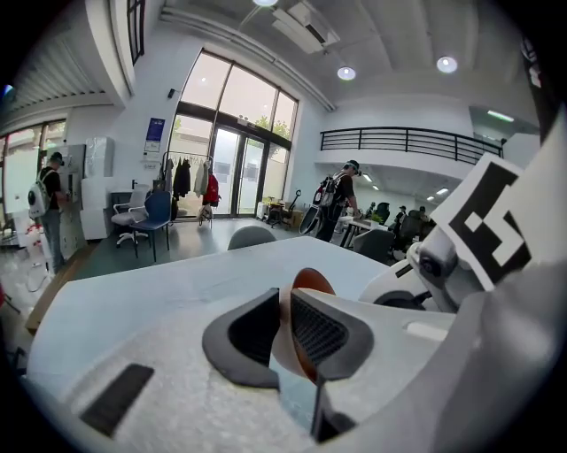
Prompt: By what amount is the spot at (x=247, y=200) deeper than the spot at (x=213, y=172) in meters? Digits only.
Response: 0.82

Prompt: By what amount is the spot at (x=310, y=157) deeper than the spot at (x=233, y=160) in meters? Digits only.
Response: 1.27

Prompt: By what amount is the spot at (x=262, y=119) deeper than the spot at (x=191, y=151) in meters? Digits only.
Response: 0.92

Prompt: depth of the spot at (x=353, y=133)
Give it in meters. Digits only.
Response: 3.86

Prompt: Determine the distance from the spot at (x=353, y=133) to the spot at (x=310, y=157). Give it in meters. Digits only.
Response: 1.78

